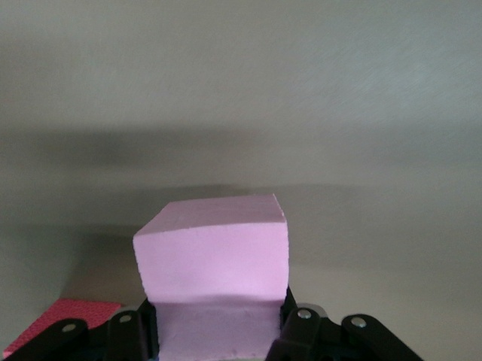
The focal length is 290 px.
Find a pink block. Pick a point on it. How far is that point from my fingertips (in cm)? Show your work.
Where the fingertips would meet: pixel (223, 287), depth ≈ 16.4 cm
Pink block: pixel (212, 256), depth ≈ 11.9 cm
Forward = object depth − fingertip depth = 11.9 − 16.4 = -4.5 cm
Right of the fingertips ≈ -0.2 cm
Down from the fingertips ≈ -2.9 cm
Total distance = √(forward² + right² + down²) = √((-4.5)² + (-0.2)² + (-2.9)²) = 5.4 cm
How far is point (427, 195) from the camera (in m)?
0.221
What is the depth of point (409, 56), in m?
0.200
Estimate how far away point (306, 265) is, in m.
0.240
